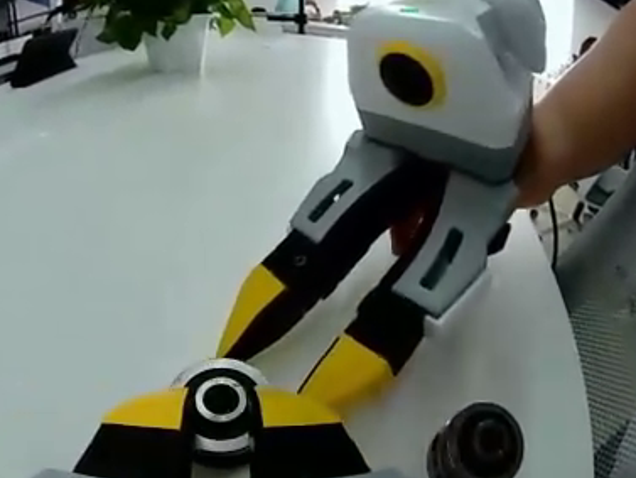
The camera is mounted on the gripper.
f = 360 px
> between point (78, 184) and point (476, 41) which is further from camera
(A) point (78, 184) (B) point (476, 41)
A
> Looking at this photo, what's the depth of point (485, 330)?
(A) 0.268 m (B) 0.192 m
B
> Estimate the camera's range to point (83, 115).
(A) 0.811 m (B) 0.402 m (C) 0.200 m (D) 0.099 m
B
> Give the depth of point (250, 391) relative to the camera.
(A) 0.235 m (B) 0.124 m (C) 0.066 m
B
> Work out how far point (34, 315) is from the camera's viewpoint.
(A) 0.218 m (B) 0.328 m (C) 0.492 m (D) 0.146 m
D
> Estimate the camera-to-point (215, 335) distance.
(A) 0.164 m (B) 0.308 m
A
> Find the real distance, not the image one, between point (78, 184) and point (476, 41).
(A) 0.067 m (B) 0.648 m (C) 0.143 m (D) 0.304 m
D
